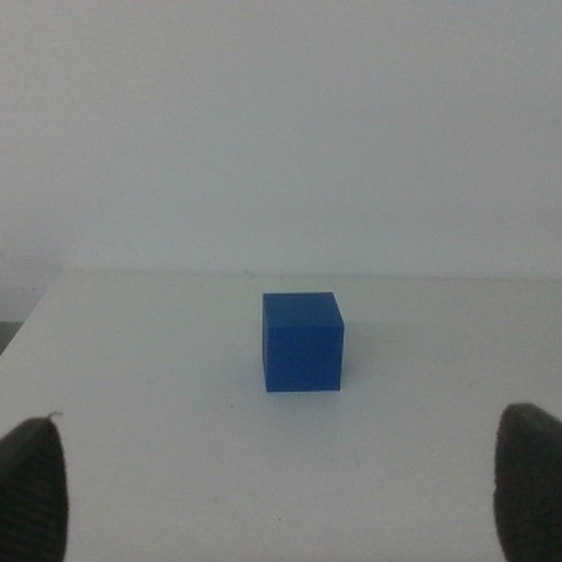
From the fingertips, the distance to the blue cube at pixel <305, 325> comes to 323mm.
